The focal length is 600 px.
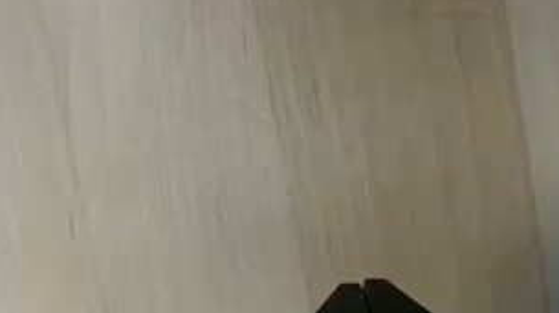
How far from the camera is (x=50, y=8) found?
0.134m

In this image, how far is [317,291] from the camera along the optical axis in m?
0.121

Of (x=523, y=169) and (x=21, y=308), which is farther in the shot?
(x=21, y=308)

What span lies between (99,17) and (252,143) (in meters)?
0.043

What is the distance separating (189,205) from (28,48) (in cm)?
5.1

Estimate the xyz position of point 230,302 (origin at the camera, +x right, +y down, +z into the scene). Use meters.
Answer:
(-0.011, 0.031, 0.125)

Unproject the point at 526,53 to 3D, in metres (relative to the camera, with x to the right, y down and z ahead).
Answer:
(0.046, -0.019, 0.111)

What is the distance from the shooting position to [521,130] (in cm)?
11.1

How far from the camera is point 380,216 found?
0.118 meters

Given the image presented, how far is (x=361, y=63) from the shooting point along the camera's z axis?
11.8 centimetres

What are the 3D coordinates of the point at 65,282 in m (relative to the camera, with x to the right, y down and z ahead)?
(-0.049, 0.029, 0.134)

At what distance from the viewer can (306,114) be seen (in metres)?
0.121

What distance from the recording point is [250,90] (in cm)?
12.3

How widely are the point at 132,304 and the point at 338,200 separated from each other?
5.2 cm

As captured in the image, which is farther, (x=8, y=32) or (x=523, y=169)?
(x=8, y=32)

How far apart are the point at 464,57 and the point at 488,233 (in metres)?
0.034

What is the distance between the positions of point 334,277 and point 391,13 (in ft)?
0.175

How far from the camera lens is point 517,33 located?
111mm

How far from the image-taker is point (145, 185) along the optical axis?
0.129m

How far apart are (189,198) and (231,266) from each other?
0.017 m
